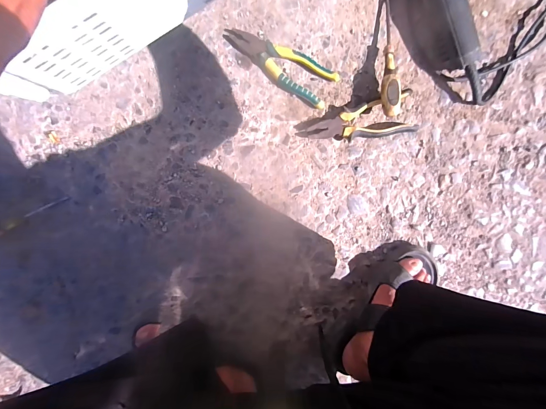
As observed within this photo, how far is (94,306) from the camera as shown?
1.872 feet

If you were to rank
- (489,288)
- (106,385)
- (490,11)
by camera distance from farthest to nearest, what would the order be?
1. (489,288)
2. (490,11)
3. (106,385)

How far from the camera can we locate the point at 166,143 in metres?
0.527

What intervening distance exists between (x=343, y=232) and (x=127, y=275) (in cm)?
43.5

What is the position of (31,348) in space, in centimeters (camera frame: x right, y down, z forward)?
(-50.6, 30.3, 59.9)

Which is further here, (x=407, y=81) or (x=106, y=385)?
(x=407, y=81)

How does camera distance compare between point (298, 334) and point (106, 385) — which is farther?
point (298, 334)

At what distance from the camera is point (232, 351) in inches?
23.33

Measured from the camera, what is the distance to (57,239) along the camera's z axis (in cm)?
55.1

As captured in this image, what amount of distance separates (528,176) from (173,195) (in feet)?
2.233

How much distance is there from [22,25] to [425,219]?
2.037 feet

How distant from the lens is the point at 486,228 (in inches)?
22.18

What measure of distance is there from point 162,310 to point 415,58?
67.7cm

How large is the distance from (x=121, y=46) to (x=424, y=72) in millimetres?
496

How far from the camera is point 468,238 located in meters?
0.570

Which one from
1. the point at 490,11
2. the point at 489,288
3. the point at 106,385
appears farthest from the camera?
the point at 489,288

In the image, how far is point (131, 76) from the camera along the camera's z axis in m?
0.509

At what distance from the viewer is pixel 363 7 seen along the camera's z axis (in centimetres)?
50.0

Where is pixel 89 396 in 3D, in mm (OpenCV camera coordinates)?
(-173, 181, 270)

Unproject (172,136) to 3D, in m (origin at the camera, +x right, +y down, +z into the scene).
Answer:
(-0.184, -0.125, 0.524)

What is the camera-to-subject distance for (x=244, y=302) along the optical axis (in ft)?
1.904

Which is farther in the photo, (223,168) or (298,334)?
(298,334)

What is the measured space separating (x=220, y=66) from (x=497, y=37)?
495mm
